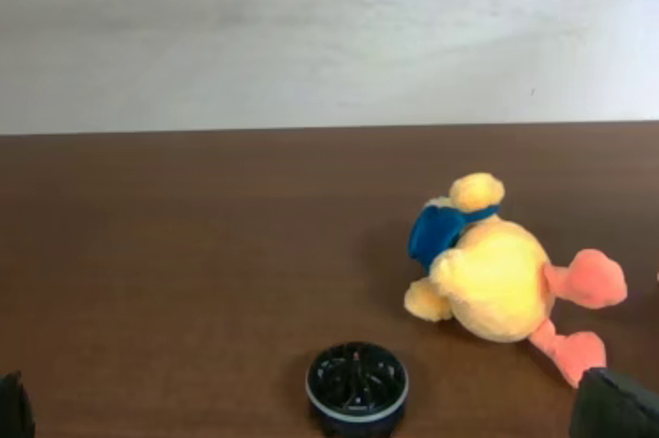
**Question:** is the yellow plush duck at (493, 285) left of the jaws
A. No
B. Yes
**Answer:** A

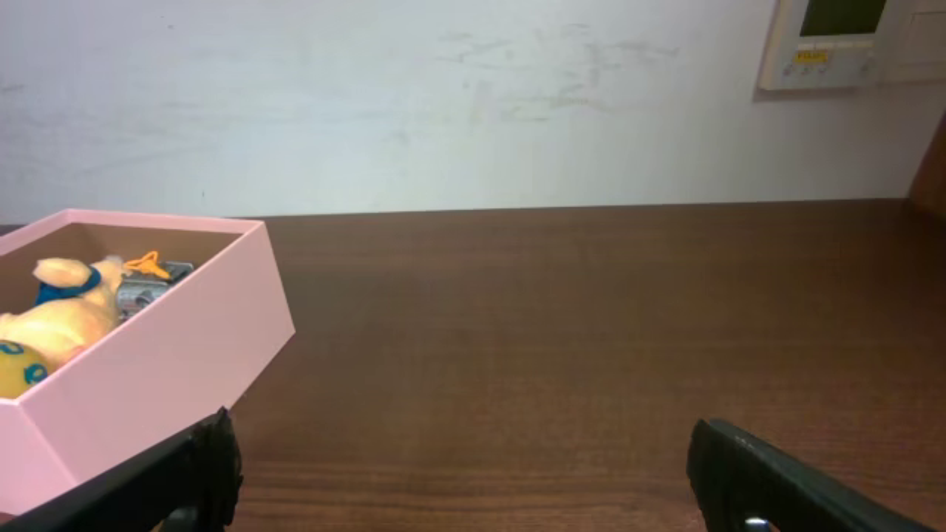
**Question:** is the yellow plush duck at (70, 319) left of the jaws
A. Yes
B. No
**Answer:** A

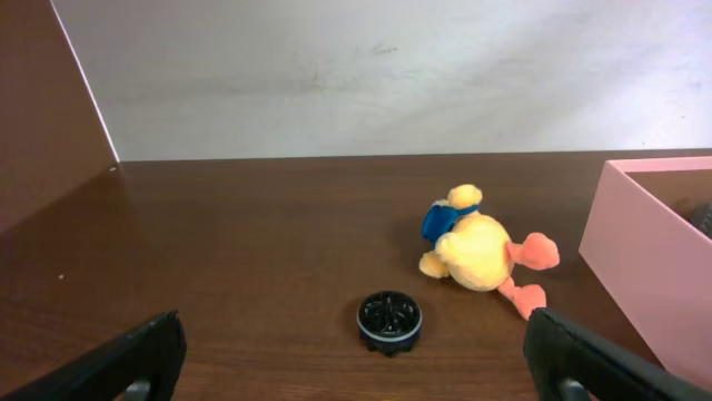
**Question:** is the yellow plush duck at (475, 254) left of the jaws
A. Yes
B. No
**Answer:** B

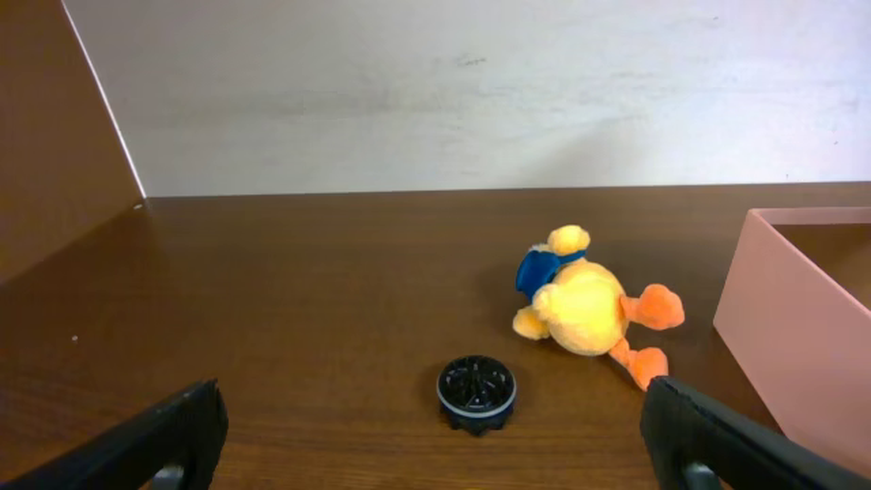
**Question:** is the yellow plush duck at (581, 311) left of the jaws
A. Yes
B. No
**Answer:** B

